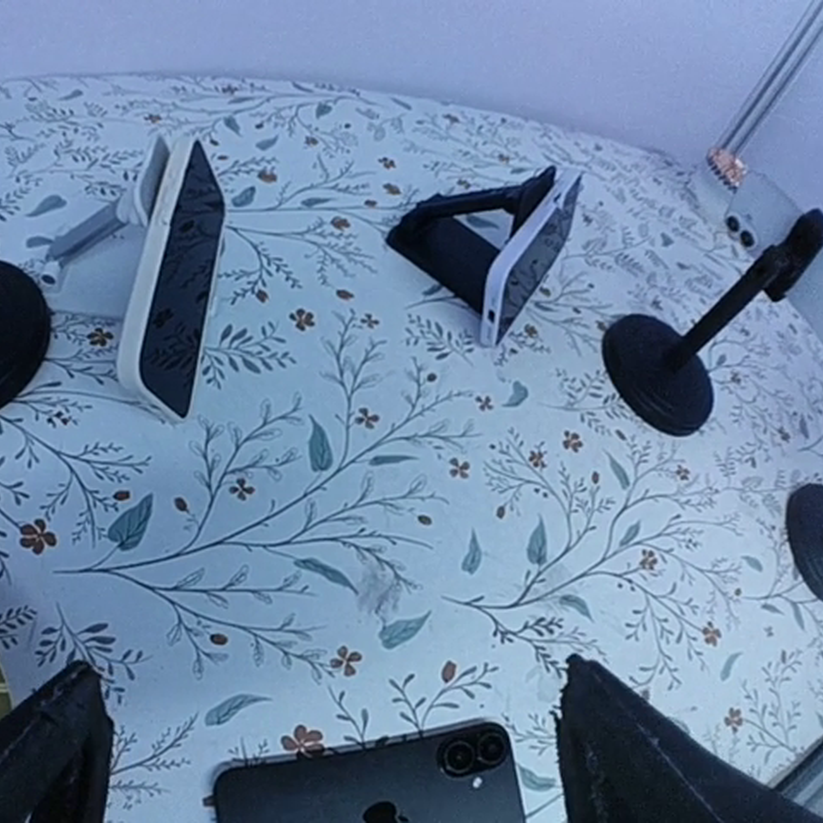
the 3d offset from hand to the phone stand @ <431, 239> in hand frame
Roughly is fine. Tell me briefly.
Answer:
Estimate: 3 inches to the right, 1 inch up and 15 inches forward.
